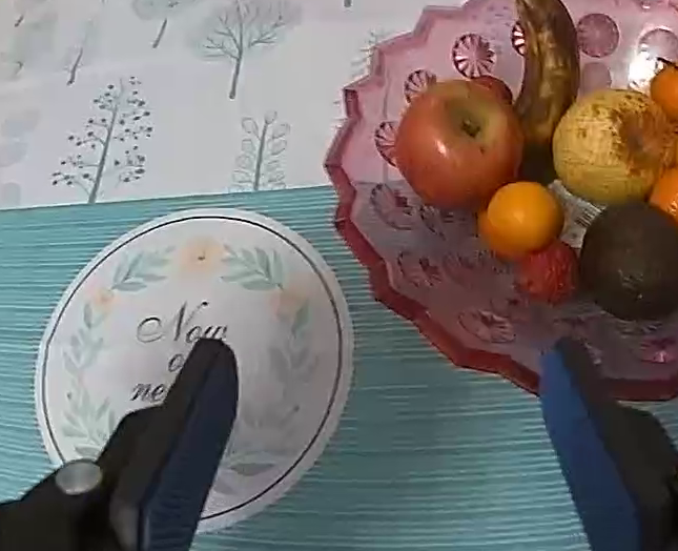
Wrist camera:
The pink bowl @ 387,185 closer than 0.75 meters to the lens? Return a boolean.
true
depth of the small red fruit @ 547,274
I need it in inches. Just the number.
11.8
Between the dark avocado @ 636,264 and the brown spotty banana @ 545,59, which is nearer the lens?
dark avocado
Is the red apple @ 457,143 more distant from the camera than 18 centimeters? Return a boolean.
true
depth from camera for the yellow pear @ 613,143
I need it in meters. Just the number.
0.307
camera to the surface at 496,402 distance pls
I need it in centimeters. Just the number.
31.8
